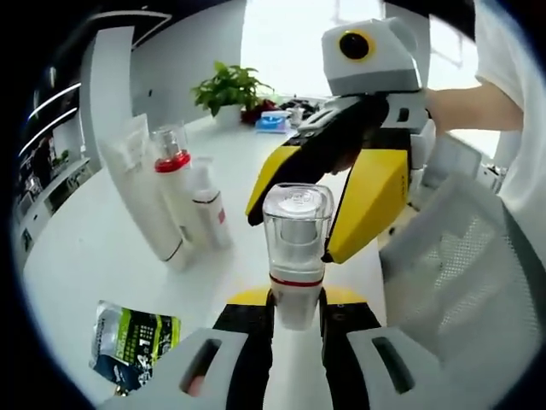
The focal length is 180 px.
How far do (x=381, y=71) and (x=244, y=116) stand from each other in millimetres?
948

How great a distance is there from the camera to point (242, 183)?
0.373 metres

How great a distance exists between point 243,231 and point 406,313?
0.813 feet

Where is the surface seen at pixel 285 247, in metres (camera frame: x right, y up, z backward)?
(-0.002, -0.015, -0.072)

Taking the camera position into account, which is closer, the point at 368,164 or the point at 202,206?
the point at 368,164

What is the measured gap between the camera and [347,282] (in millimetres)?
198

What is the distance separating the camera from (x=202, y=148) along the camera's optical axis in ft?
1.889

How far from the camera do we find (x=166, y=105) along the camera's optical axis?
6.305 ft

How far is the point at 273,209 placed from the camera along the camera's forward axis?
68 mm

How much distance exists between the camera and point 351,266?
0.217 metres

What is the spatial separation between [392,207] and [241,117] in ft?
3.215

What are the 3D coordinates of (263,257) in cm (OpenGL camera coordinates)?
(-3.6, -6.0, -22.5)

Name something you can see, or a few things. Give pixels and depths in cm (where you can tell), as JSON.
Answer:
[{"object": "white tube", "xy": [145, 201], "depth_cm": 12.9}, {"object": "red-collared pump bottle", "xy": [175, 184], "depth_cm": 16.3}, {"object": "clear-capped bottle", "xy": [294, 248]}, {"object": "small white bottle", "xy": [207, 205], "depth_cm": 17.8}, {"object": "green sachet", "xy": [136, 337]}, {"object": "white table", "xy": [94, 248]}]

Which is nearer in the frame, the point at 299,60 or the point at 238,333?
the point at 238,333

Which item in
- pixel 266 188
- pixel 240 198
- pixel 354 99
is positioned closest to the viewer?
pixel 266 188

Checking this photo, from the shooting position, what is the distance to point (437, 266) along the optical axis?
155 mm

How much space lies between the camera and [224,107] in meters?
0.711

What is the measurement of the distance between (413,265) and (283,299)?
18.8 cm
